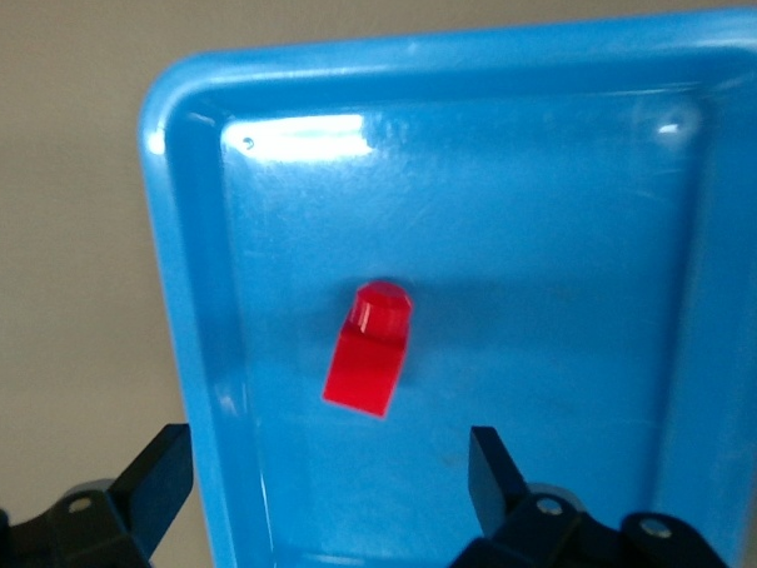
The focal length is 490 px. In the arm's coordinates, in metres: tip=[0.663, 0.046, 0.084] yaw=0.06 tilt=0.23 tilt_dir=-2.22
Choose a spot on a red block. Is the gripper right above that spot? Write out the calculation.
Red block: at (369, 349)
Spot straight below the gripper: (355, 380)
Gap right in the picture ≈ 0.007 m
Gap up in the picture ≈ 0.014 m
Picture right, in the arm's axes = (cos(yaw), sin(yaw)) = (cos(0.06), sin(0.06)) = (0.998, 0.060)
Picture up, in the arm's axes = (-sin(yaw), cos(yaw)) = (-0.060, 0.998)
Move = gap right × picture right + gap up × picture up = 0.007 × (0.998, 0.060) + 0.014 × (-0.060, 0.998) = (0.006, 0.014) m
Goal = tip + move = (0.663, 0.046) + (0.006, 0.014) = (0.669, 0.060) m
Distance to move = √(0.006² + 0.014²) = 0.015 m
Lined up (within 0.02 m)? 0.015 < 0.02, so yes
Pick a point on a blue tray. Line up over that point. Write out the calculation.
Blue tray: at (188, 282)
Spot straight below the gripper: (355, 380)
Gap right in the picture ≈ -0.078 m
Gap up in the picture ≈ 0.042 m
Picture right, in the arm's axes = (cos(yaw), sin(yaw)) = (cos(0.06), sin(0.06)) = (0.998, 0.060)
Picture up, in the arm's axes = (-sin(yaw), cos(yaw)) = (-0.060, 0.998)
Move = gap right × picture right + gap up × picture up = -0.078 × (0.998, 0.060) + 0.042 × (-0.060, 0.998) = (-0.080, 0.037) m
Goal = tip + move = (0.663, 0.046) + (-0.080, 0.037) = (0.583, 0.083) m
Distance to move = √((-0.080)² + 0.037²) = 0.088 m
Lined up already (within 0.02 m)? 0.088 ≥ 0.02, so no
